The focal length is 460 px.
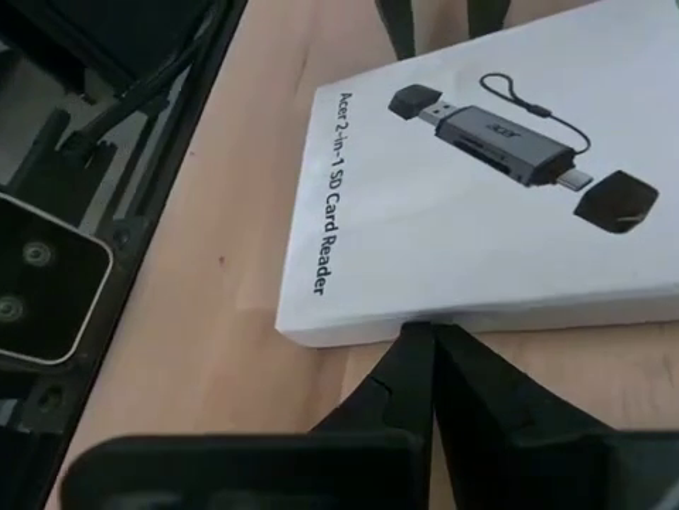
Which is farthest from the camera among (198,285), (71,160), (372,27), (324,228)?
(71,160)

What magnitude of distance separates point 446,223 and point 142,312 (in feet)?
0.341

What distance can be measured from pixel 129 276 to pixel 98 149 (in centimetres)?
7.7

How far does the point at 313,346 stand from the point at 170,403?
46 millimetres

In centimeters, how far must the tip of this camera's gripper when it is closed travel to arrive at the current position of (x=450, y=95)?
6.3

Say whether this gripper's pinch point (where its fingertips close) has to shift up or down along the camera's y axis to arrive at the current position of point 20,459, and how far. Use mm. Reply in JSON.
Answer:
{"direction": "down", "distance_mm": 43}

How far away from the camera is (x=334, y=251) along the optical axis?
0.113m

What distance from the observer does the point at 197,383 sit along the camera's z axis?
0.129 m

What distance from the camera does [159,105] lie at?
21.3 centimetres

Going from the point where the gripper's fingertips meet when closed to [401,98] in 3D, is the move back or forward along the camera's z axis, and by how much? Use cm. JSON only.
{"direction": "forward", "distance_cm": 2.1}

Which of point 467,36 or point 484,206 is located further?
point 467,36

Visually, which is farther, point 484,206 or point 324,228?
point 324,228

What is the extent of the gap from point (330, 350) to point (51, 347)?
0.320 ft

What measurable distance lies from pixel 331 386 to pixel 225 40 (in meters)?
0.173

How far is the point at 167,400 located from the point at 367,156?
8.6cm

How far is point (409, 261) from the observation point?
0.101 meters

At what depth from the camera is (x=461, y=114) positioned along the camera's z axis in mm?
114

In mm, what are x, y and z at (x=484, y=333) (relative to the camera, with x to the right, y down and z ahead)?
(32, 17, 99)

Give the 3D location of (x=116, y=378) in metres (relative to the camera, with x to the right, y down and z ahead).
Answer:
(-0.066, 0.037, 0.144)

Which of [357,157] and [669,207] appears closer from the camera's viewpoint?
[669,207]

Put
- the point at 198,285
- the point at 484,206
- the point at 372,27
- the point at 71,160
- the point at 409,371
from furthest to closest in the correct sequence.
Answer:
the point at 71,160, the point at 372,27, the point at 198,285, the point at 484,206, the point at 409,371

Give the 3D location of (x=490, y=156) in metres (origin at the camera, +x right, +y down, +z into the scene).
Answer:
(0.035, -0.023, 0.102)

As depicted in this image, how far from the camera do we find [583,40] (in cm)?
10.7

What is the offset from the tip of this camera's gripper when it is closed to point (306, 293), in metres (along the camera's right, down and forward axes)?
(-0.031, -0.010, 0.005)

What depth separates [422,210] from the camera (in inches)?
4.16

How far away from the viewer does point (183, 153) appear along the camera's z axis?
0.186 m

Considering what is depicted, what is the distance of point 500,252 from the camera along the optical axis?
3.55 inches
